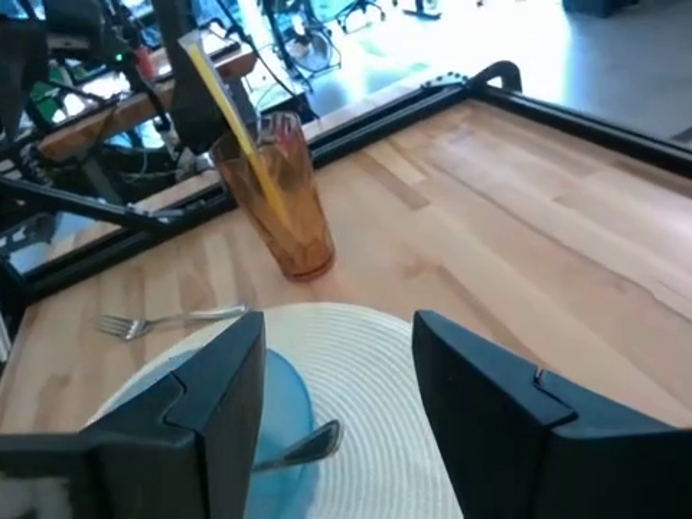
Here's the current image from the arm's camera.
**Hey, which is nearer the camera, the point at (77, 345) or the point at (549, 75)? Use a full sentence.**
In the depth comparison of the point at (77, 345) and the point at (549, 75), the closer one is the point at (77, 345).

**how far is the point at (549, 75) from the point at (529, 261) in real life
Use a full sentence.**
The point at (549, 75) lies at a distance from the point at (529, 261) of about 256.8 cm.

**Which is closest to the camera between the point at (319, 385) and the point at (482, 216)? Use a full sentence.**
From the camera's viewpoint, the closer of the point at (319, 385) and the point at (482, 216) is the point at (319, 385).

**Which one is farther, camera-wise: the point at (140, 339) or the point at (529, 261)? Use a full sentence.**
Comparing the point at (529, 261) and the point at (140, 339), the more distant object is the point at (140, 339).

